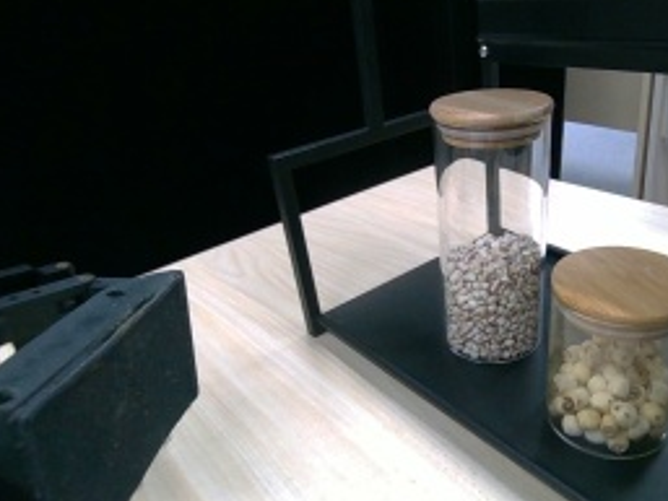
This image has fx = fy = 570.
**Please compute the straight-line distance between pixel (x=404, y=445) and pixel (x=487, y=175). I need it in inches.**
6.9 inches

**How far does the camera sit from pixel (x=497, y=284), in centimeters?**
36.6 centimeters

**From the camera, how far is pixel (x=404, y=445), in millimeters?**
353 millimeters

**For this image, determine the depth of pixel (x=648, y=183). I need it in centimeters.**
204.4 centimeters

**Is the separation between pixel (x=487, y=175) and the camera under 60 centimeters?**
yes

